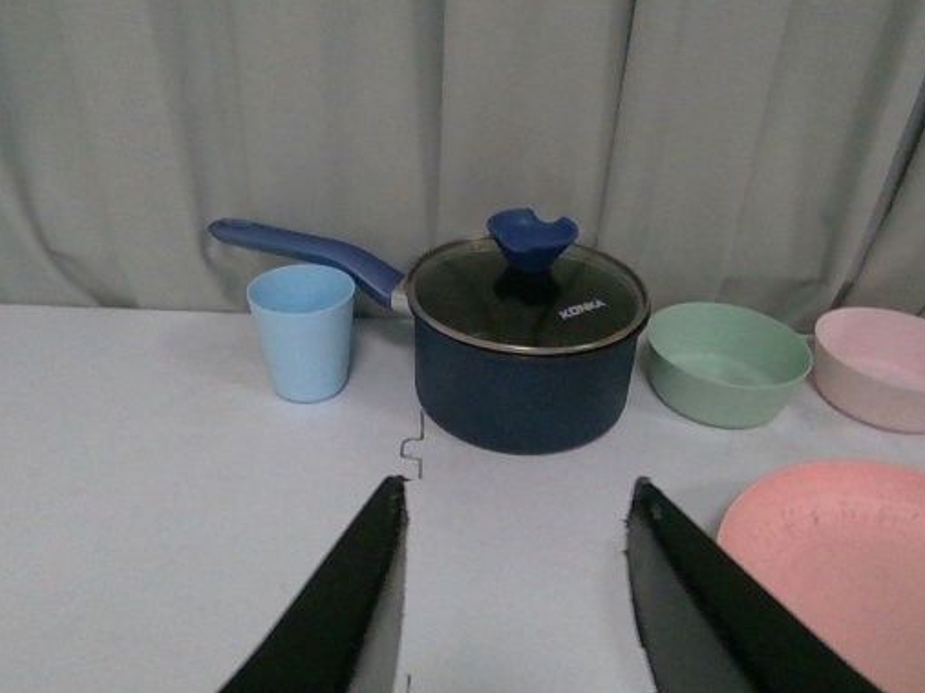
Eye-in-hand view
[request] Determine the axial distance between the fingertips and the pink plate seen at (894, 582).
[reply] Around 19.9 cm forward.
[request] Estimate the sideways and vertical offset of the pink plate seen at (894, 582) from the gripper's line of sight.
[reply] 24.5 cm right and 25.2 cm down should do it.
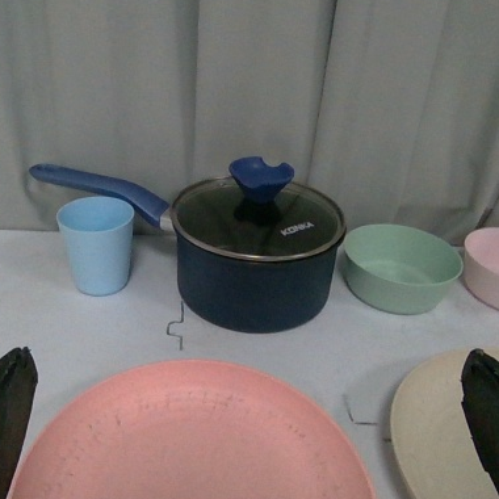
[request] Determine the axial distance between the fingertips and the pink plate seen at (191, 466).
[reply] Around 16.7 cm forward.
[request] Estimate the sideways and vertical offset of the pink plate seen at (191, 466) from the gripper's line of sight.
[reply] 0.8 cm left and 25.7 cm down should do it.
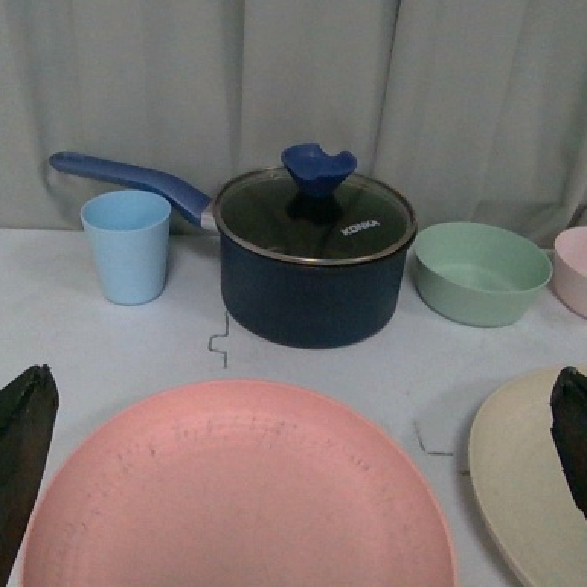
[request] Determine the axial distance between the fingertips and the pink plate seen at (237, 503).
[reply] Around 16.6 cm forward.
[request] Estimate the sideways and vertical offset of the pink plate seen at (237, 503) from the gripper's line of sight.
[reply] 0.8 cm left and 25.6 cm down should do it.
